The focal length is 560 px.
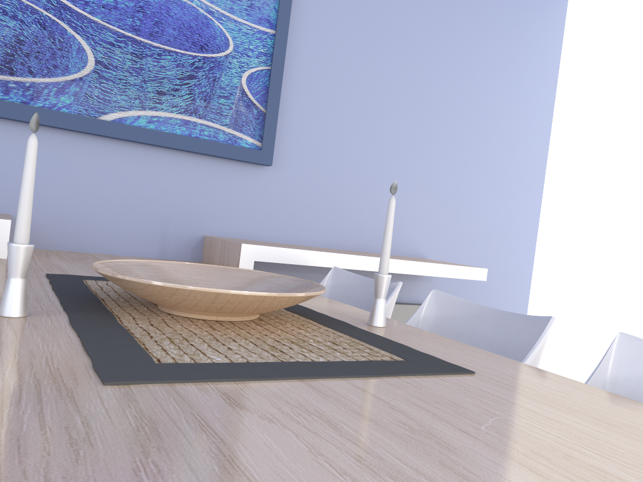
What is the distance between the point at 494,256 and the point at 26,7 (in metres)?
2.71

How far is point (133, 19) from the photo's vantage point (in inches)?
87.6

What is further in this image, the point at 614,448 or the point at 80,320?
the point at 80,320

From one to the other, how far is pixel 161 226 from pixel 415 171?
1.41 m

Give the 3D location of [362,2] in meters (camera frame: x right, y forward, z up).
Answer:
(0.21, 2.81, 1.21)

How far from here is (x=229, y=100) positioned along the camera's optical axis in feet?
8.01

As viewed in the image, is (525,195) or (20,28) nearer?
(20,28)

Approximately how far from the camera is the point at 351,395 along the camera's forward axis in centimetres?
73

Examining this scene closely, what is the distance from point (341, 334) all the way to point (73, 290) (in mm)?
626

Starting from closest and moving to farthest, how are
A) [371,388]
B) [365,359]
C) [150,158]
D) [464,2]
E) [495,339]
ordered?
[371,388]
[365,359]
[495,339]
[150,158]
[464,2]

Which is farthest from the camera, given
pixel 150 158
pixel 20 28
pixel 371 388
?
pixel 150 158

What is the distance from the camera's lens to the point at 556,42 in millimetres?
3522

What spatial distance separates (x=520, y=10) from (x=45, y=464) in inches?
142

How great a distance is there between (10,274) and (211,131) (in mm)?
1573

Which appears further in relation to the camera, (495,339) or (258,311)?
(495,339)

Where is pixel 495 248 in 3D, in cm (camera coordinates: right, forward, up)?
(106, 340, -4)

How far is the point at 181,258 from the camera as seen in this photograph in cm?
246

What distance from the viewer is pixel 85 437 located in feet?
1.62

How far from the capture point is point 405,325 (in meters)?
1.38

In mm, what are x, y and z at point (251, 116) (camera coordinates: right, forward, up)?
(-314, 2497, 559)

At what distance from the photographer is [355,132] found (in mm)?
2851

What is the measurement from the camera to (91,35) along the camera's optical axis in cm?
215

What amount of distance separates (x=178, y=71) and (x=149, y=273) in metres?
1.29
